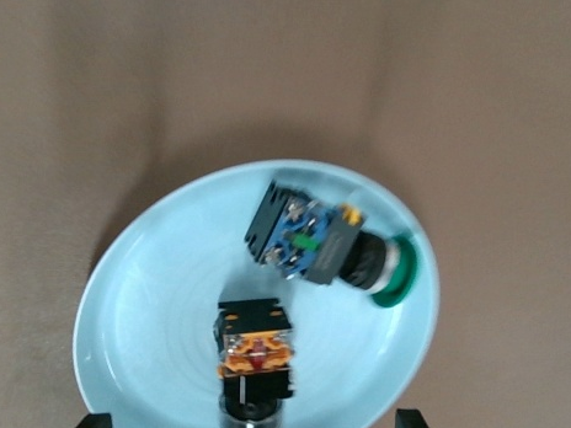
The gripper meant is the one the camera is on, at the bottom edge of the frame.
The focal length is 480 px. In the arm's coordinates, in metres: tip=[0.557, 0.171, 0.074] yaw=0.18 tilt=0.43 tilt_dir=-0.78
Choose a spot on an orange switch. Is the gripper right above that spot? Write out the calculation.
Orange switch: at (254, 365)
Spot straight below the gripper: (223, 302)
Offset right in the image ≈ 0.010 m
Offset up in the image ≈ -0.024 m
Image right, in the arm's axes = (cos(yaw), sin(yaw)) = (cos(0.18), sin(0.18)) = (0.984, 0.179)
Image up, in the arm's axes = (-sin(yaw), cos(yaw)) = (-0.179, 0.984)
Move = offset right × image right + offset up × image up = 0.010 × (0.984, 0.179) + (-0.024) × (-0.179, 0.984) = (0.014, -0.022) m
New position = tip + move = (0.557, 0.171) + (0.014, -0.022) = (0.571, 0.149) m
Length of the move = √(0.014² + (-0.022)²) = 0.026 m
Lined up (within 0.02 m)? 0.026 ≥ 0.02, so no
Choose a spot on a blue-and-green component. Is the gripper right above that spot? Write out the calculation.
Blue-and-green component: at (321, 242)
Spot straight below the gripper: (223, 302)
Offset right in the image ≈ 0.043 m
Offset up in the image ≈ 0.036 m
Image right, in the arm's axes = (cos(yaw), sin(yaw)) = (cos(0.18), sin(0.18)) = (0.984, 0.179)
Image up, in the arm's axes = (-sin(yaw), cos(yaw)) = (-0.179, 0.984)
Move = offset right × image right + offset up × image up = 0.043 × (0.984, 0.179) + 0.036 × (-0.179, 0.984) = (0.036, 0.043) m
New position = tip + move = (0.557, 0.171) + (0.036, 0.043) = (0.593, 0.214) m
Length of the move = √(0.036² + 0.043²) = 0.056 m
Lined up (within 0.02 m)? 0.056 ≥ 0.02, so no
